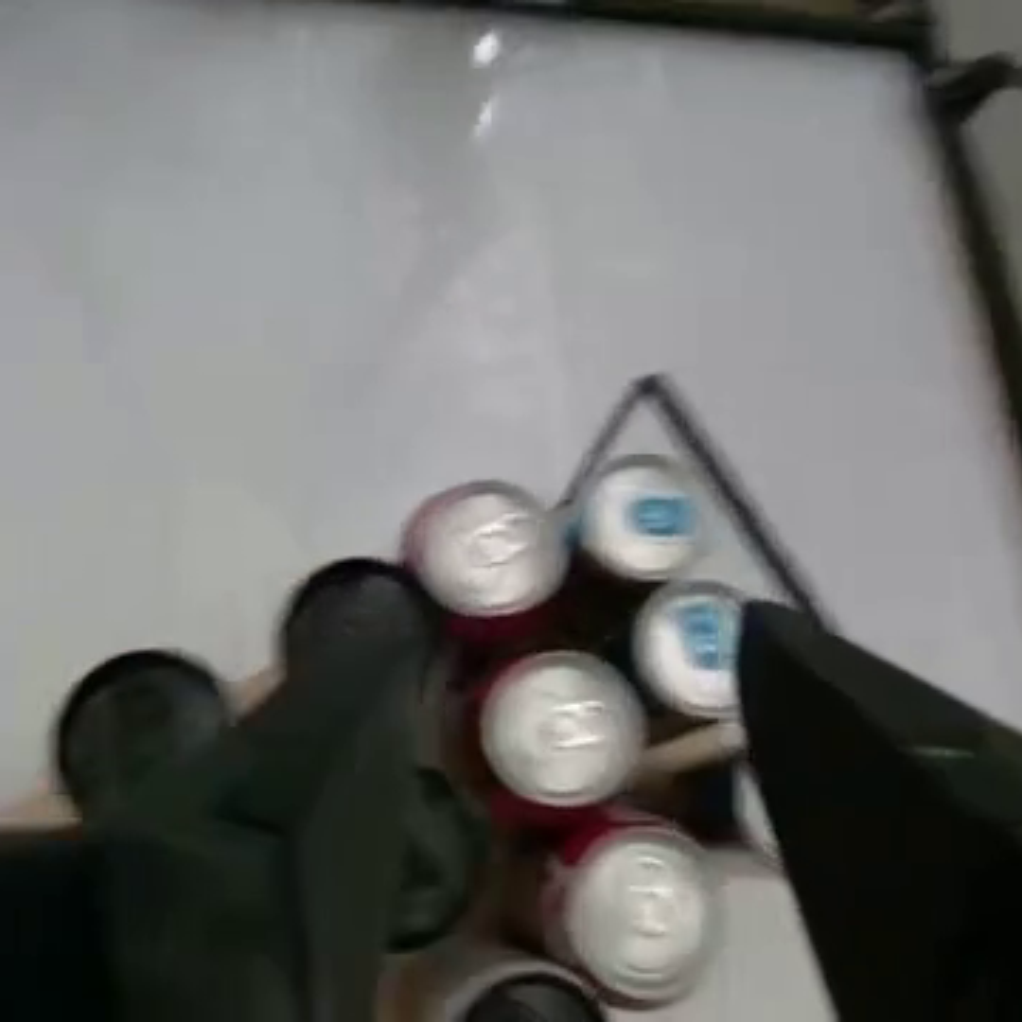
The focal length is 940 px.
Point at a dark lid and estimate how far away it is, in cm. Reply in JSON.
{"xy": [146, 711], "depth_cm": 28.5}
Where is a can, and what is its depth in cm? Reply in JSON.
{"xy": [557, 711], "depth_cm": 33.4}
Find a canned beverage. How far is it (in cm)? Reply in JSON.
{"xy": [481, 535], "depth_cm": 35.6}
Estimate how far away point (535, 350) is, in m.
0.584
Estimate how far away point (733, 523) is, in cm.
56.0
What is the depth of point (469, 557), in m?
0.352
